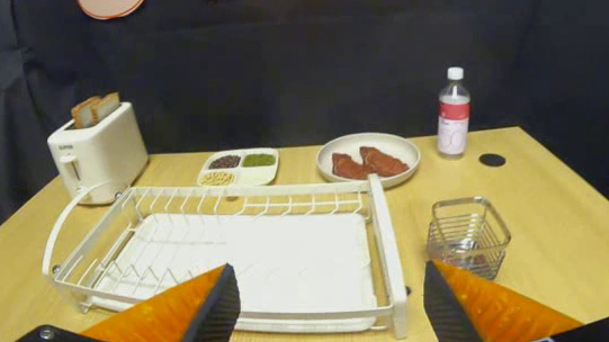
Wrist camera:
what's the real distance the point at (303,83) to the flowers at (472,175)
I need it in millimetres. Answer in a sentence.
I'd need a view that shows the flowers, and this one doesn't.
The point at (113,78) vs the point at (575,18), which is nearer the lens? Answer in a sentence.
I'd say the point at (575,18).
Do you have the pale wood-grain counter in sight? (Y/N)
Y
